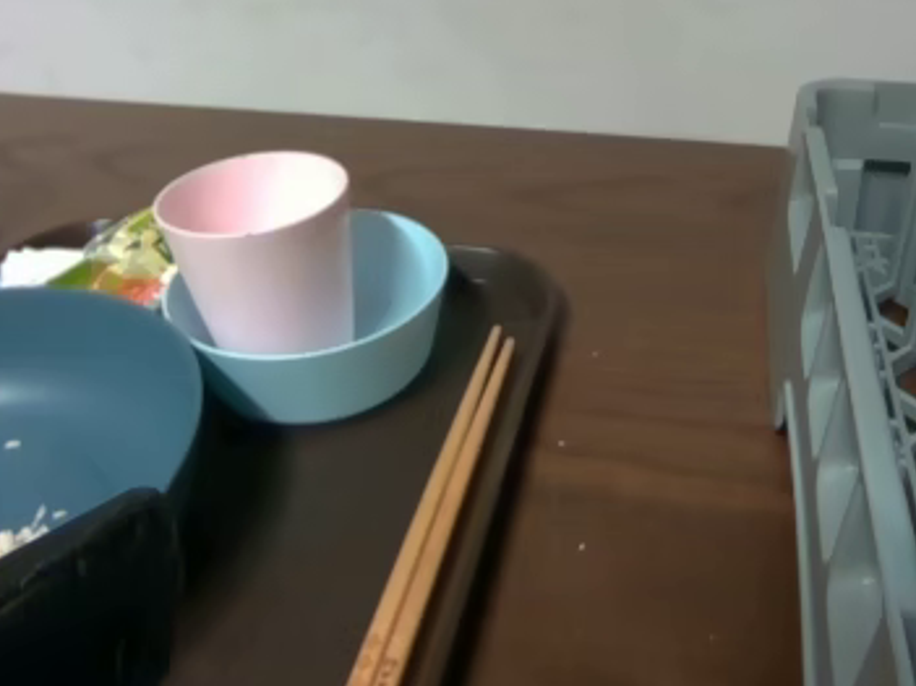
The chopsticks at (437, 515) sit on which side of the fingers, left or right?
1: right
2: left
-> 2
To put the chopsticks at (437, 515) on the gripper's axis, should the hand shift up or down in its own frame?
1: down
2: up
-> 1
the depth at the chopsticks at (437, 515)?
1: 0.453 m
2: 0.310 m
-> 2
